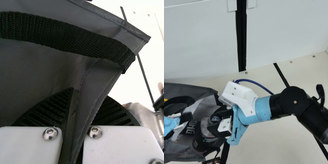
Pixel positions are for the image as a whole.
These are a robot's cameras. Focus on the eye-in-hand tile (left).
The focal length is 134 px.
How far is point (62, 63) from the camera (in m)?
0.177
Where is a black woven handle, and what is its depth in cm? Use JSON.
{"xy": [59, 36], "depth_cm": 13.1}
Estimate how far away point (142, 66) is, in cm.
54.8
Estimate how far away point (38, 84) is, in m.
0.159
